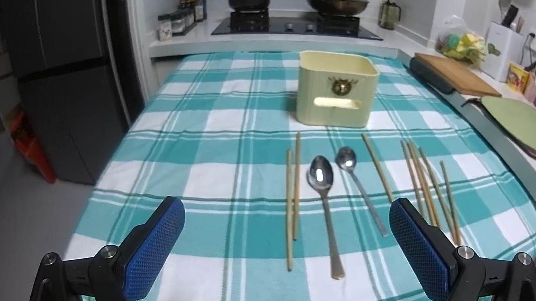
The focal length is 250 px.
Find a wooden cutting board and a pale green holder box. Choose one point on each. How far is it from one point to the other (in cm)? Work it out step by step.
Wooden cutting board: pixel (454, 71), depth ≈ 67.4 cm
Pale green holder box: pixel (337, 84), depth ≈ 45.8 cm
Offset across the image ≈ 48.7 cm
Depth offset = 67.4 - 45.8 = 21.6 cm
Total distance = √(offset across the image² + depth offset²) = √(48.7² + 21.6²) = 53.3 cm
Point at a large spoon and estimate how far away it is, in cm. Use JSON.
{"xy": [319, 174], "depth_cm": 37.1}
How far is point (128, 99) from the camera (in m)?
0.880
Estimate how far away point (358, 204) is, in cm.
34.6
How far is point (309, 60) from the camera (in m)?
0.548
